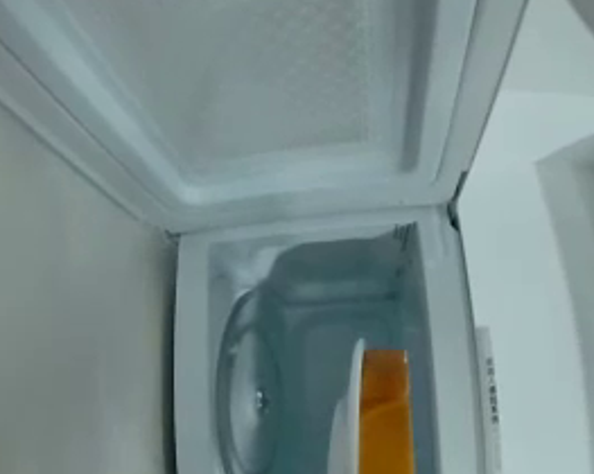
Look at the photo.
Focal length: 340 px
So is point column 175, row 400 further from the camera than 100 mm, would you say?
yes
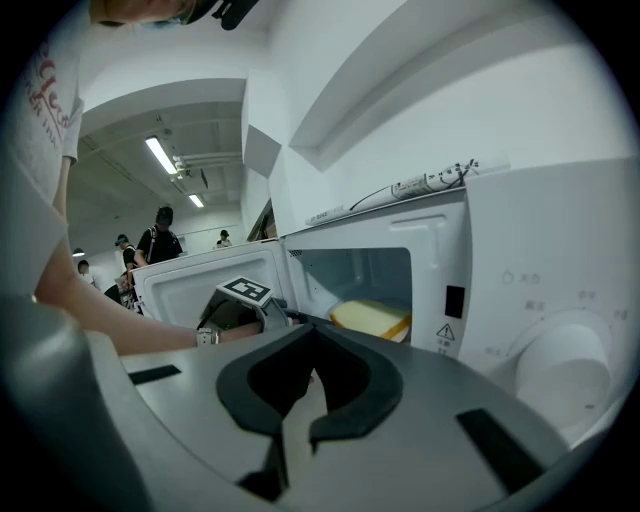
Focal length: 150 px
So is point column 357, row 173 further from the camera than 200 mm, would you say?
yes
